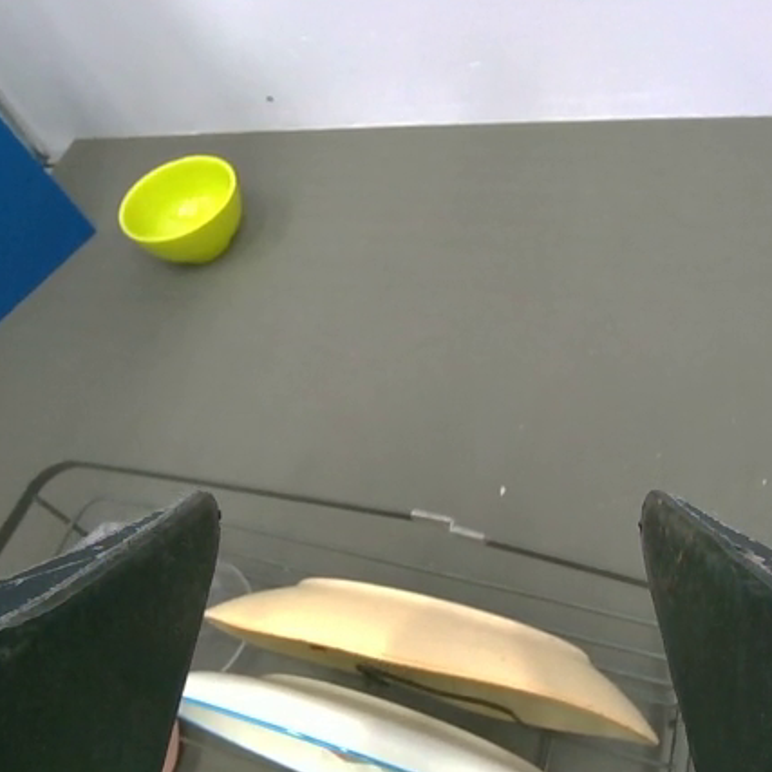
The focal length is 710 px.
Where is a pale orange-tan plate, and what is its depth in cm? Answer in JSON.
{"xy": [472, 659], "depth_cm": 23.4}
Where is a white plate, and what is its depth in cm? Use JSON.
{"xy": [340, 736], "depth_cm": 21.7}
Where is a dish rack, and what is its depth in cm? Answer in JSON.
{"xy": [284, 537], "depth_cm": 49.4}
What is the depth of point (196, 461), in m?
0.544
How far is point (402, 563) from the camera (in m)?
0.467
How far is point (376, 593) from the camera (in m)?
0.271
